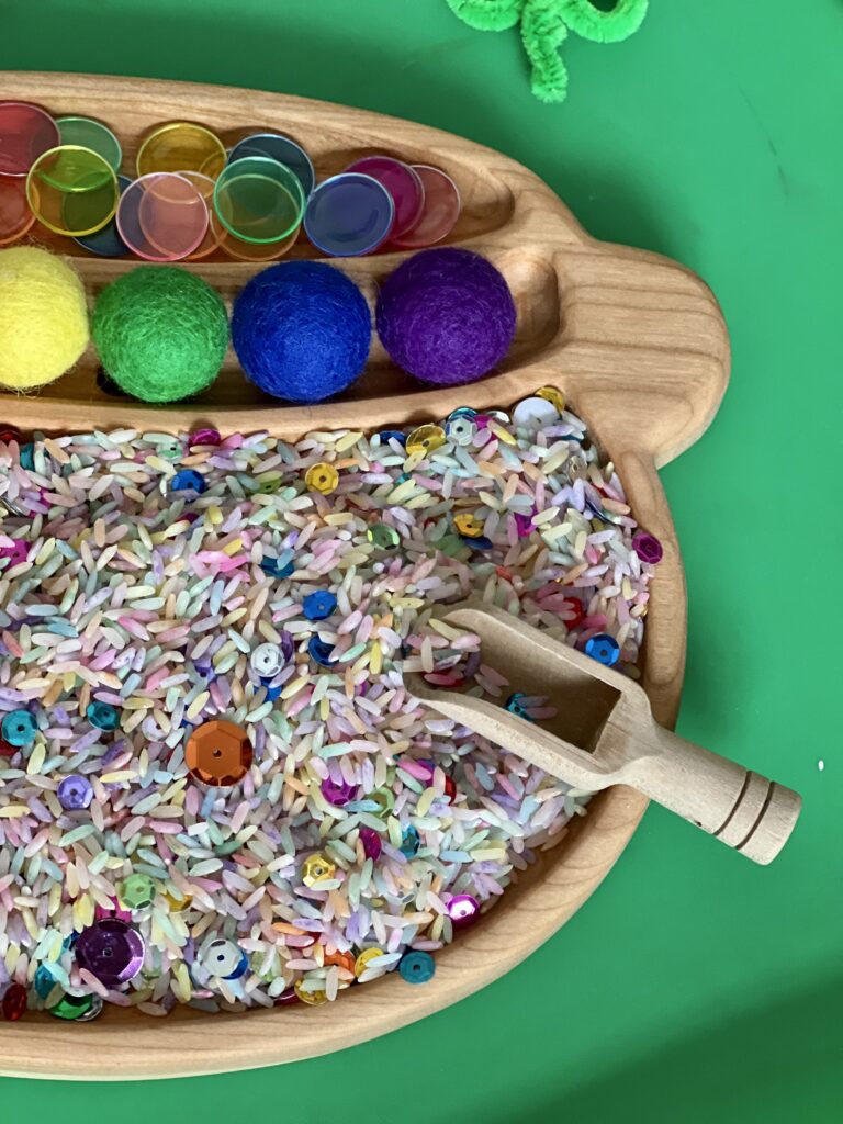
Input: Please compute the straight-line distance between the green felt ball at (x=160, y=333) and point (x=676, y=36). Use cm. No need to be exact. Spell it out.
Output: Fifteen centimetres
Input: How far into the scene is the translucent bingo chip at (x=161, y=217), counting from the camera, in cm? No need to be exact. Spell it out.
Output: Thirty-nine centimetres
Input: In this picture, how far from the camera is the green felt ball at (x=160, y=333), in cm? No need to be exact. Spell it out.
Output: Thirty-seven centimetres
Input: How far from the camera would you say the felt ball at (x=301, y=330) is, in cm? No need to be exact. Spell it out.
Output: Thirty-seven centimetres
Input: Does point (x=676, y=36) or the wooden scoop sit farther from the camera?
Output: Point (x=676, y=36)
Input: If I'm looking through this camera, how far away is the purple felt ball at (x=447, y=316), in cm? No need to be exact. Spell it out.
Output: Thirty-eight centimetres
Input: Camera distance of point (x=746, y=258), in cm? No need to be exact. Spell it out.
Output: Forty-three centimetres
